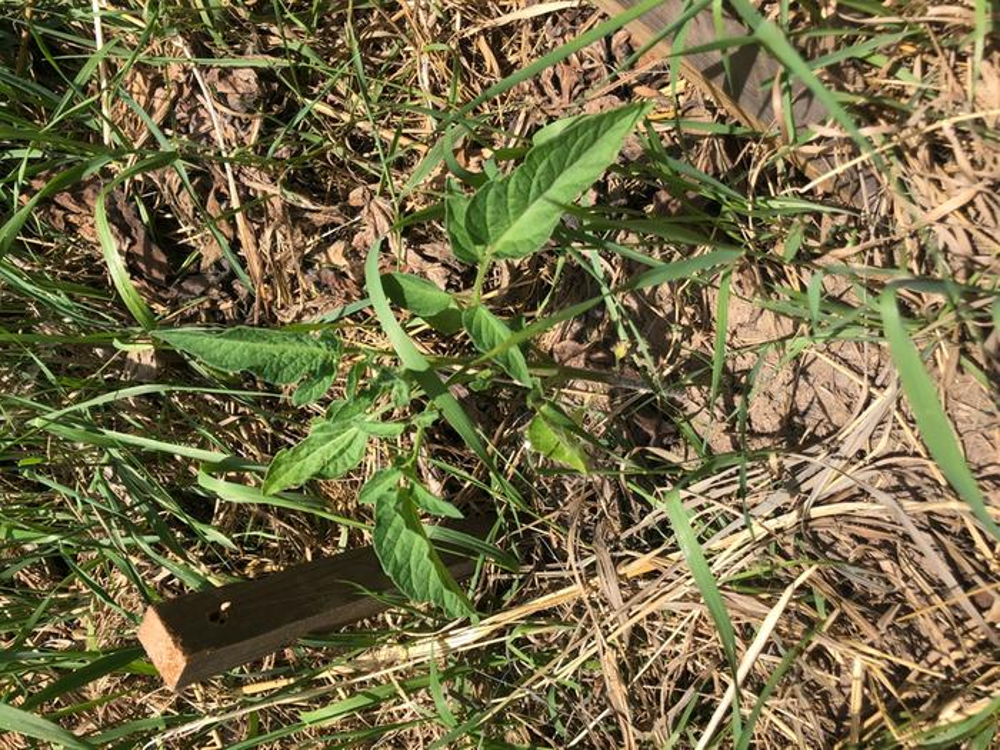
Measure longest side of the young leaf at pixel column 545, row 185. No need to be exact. 9 centimeters
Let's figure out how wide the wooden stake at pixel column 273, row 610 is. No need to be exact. 3 centimeters
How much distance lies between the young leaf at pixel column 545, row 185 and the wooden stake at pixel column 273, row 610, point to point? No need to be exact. 22 centimeters
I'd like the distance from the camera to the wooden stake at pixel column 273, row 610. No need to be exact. 61 centimeters
